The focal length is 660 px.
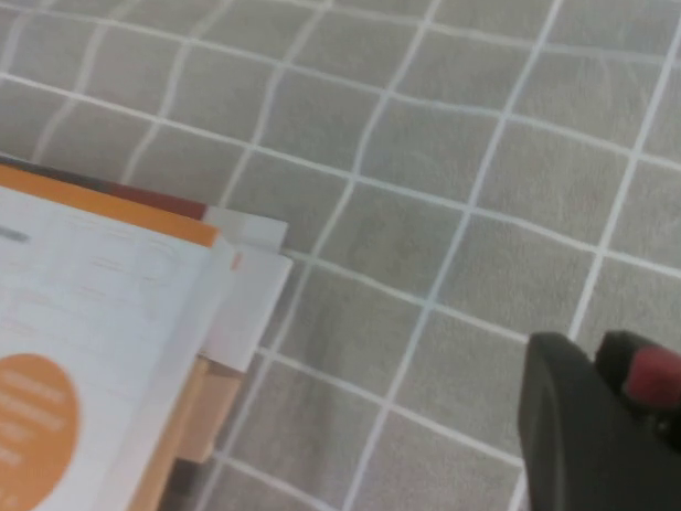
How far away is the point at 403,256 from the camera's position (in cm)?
24.9

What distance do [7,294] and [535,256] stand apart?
18.4 cm

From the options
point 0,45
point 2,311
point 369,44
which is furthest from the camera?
point 0,45

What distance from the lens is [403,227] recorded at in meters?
0.254

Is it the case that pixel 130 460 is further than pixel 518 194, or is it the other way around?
pixel 518 194

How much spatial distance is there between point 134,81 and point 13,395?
0.159 meters

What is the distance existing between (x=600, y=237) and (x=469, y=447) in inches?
3.41

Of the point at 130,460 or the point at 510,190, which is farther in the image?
the point at 510,190

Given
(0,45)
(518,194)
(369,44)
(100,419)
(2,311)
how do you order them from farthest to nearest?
(0,45) > (369,44) > (518,194) > (2,311) > (100,419)

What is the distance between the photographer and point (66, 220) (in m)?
0.233

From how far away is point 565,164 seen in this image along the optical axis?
0.822 ft

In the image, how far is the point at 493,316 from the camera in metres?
0.234

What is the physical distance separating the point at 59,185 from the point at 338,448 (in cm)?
13.7

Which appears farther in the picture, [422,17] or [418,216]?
[422,17]

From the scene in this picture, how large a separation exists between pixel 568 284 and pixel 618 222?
2.9 centimetres

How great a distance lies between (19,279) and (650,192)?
0.728ft

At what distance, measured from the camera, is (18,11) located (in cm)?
34.4

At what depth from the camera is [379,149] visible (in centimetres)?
26.9

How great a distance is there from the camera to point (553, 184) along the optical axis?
248 mm

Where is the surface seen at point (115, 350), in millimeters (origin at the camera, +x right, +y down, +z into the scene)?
(-71, 30, 210)

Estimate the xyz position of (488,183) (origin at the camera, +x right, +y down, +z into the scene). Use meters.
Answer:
(0.056, -0.027, 0.253)

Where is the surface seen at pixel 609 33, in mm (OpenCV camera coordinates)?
(106, -88, 269)

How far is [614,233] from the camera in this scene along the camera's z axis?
237 millimetres
